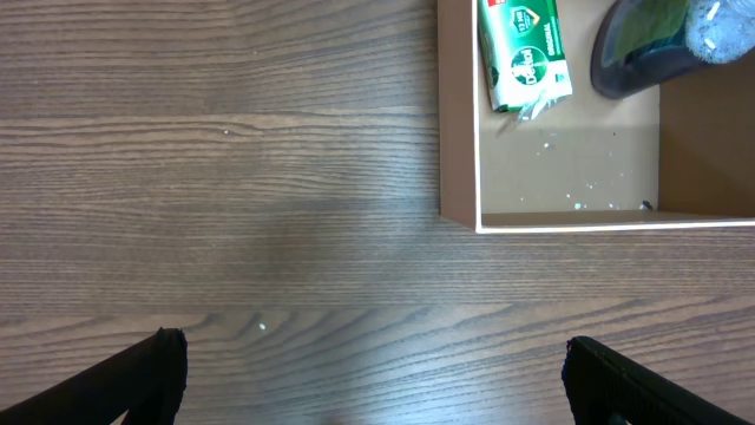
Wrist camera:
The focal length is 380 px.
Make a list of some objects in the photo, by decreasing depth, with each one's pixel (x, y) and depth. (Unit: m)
- brown cardboard box: [680, 152], 0.294 m
- green soap package: [523, 52], 0.278 m
- dark plastic bottle: [639, 45], 0.253 m

